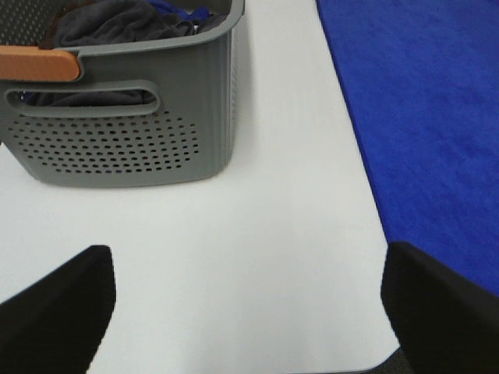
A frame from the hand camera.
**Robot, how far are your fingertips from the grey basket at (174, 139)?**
~264 millimetres

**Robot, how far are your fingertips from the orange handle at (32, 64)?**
~241 millimetres

